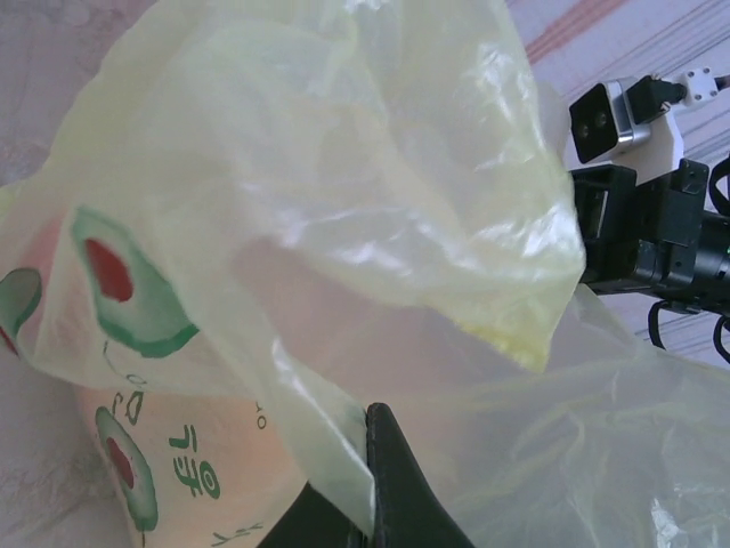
Depth check: which is nearer the camera, point (634,282) or point (603,29)?
A. point (603,29)
B. point (634,282)
B
Where along the depth axis is point (704,290), counting from the camera?
A. 10 in
B. 6 in
A
Quick one: point (32,32) nearer the lens than point (634,186)?
A. No
B. Yes
A
Point (31,111): less than 6 in from camera?
A. No
B. Yes
A
Estimate the distance from the camera to point (603,77).
A. 8 in
B. 13 in
C. 22 in
C
